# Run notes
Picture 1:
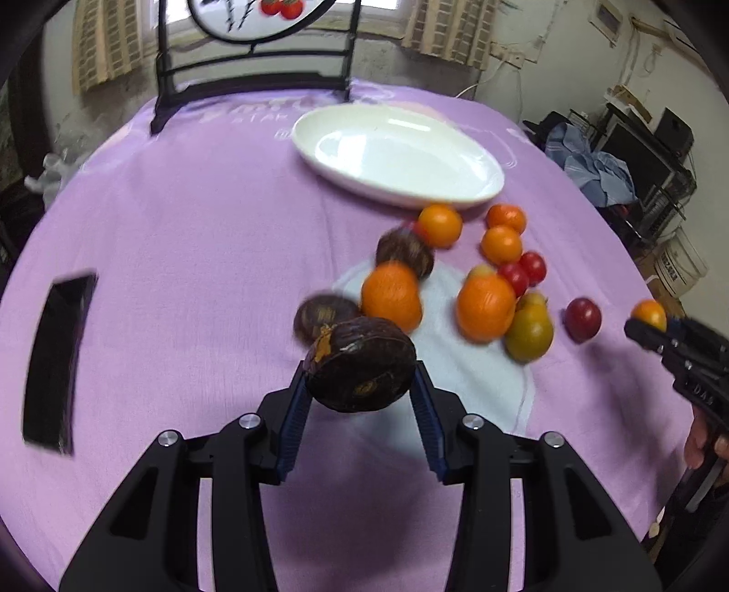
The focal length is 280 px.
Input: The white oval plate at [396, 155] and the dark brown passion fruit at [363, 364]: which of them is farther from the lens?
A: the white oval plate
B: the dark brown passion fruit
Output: A
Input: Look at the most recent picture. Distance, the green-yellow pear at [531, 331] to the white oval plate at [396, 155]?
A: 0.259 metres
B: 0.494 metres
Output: A
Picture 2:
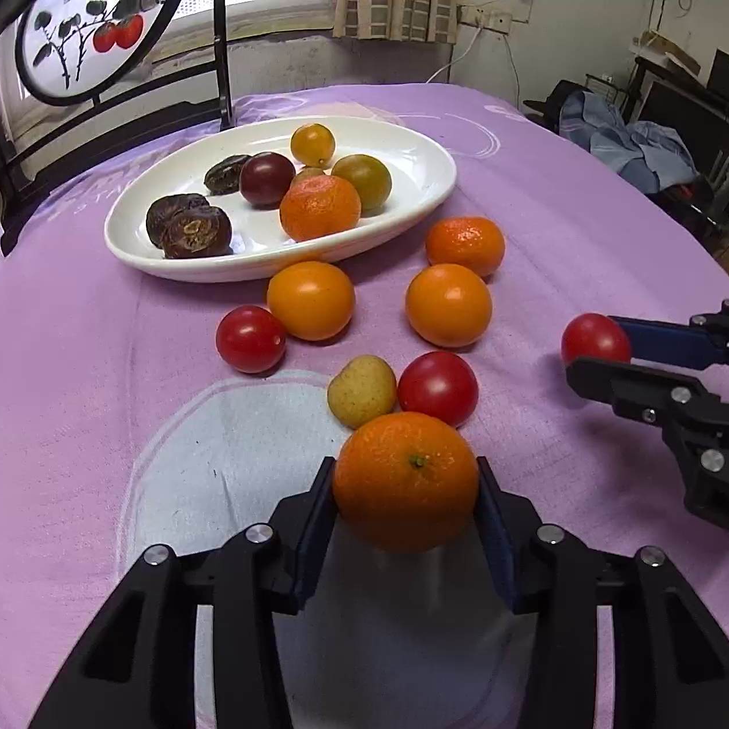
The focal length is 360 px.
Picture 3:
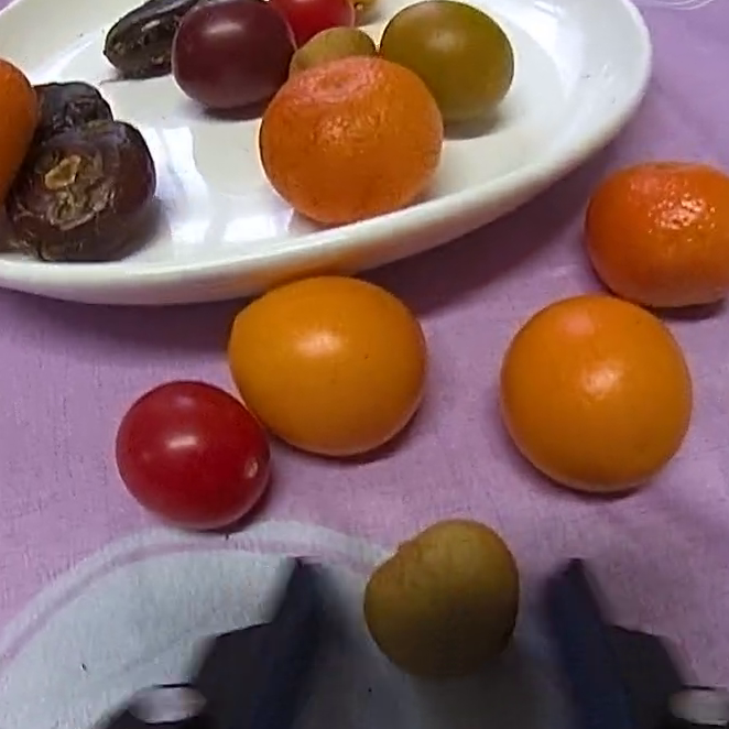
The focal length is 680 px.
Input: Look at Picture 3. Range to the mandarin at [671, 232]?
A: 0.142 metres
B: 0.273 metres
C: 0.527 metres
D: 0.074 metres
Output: A
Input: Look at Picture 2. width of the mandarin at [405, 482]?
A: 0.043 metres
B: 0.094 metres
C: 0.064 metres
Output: A
